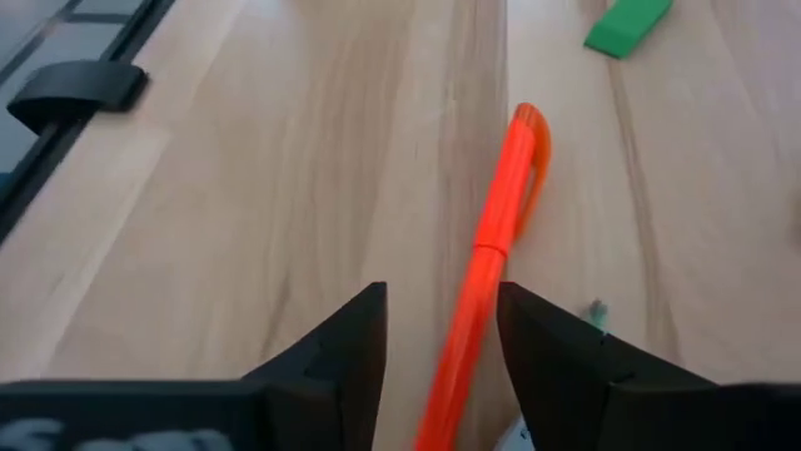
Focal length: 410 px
> Estimate depth: the orange pen at pixel [527, 144].
Maybe 14.4 centimetres.
> Align with the orange pen at pixel [527, 144]: left or right?
Right.
> What's the lateral misalignment of the green eraser at pixel [627, 23] relative to the jaws?
Best guess: 9.0 centimetres right.
> How much farther forward along the gripper's pointing direction is the green eraser at pixel [627, 23] than the fingertips?
10.5 centimetres ahead.
